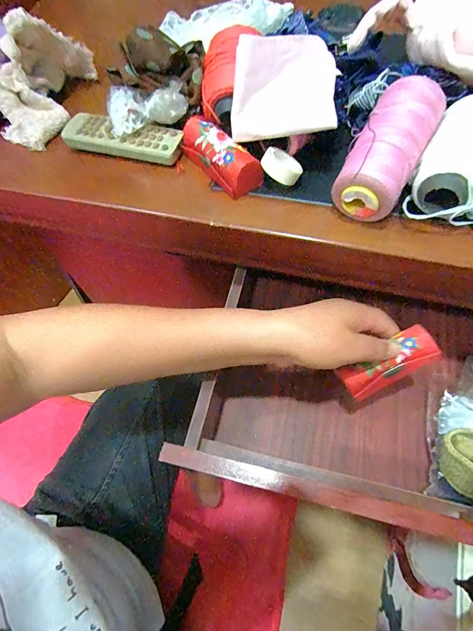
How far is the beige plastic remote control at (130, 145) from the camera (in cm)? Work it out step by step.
Edge pixels: (62, 129), (180, 149)
Real size across the line of sight ≈ 11.9 cm
Size in the image = sqrt((180 - 62)^2 + (149 - 129)^2) = 120 px
Focal length ≈ 340 px
Distance = focal length * real size / size in the image = 340 * 11.9 / 120 = 33.7 cm
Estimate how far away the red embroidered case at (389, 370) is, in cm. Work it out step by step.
Edge pixels: (344, 386), (432, 338)
Real size across the line of sight ≈ 9.6 cm
Size in the image = sqrt((432 - 344)^2 + (386 - 338)^2) = 100 px
Distance = focal length * real size / size in the image = 340 * 9.6 / 100 = 32.6 cm
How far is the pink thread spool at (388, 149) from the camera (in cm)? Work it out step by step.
Edge pixels: (426, 77), (351, 219)
Real size across the line of sight ≈ 12.6 cm
Size in the image = sqrt((426 - 351)^2 + (219 - 77)^2) = 161 px
Distance = focal length * real size / size in the image = 340 * 12.6 / 161 = 26.6 cm
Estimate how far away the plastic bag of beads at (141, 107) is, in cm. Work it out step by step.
Edge pixels: (108, 115), (185, 97)
Real size across the line of sight ≈ 7.6 cm
Size in the image = sqrt((185 - 108)^2 + (115 - 97)^2) = 79 px
Distance = focal length * real size / size in the image = 340 * 7.6 / 79 = 32.7 cm
